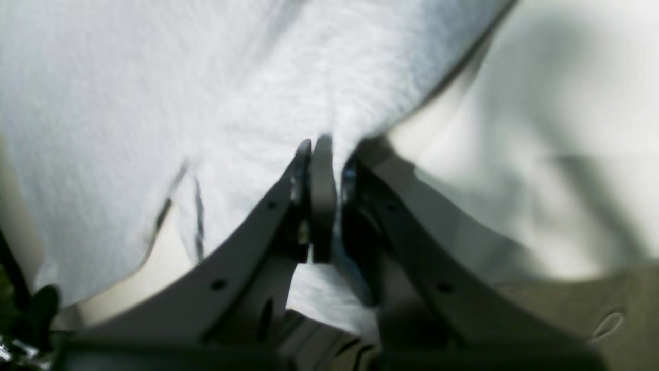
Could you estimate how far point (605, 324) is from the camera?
0.698 metres

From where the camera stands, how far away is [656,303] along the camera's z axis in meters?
0.635

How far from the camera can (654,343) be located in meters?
0.655

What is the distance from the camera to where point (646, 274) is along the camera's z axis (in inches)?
24.83

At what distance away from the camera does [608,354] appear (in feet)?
2.333
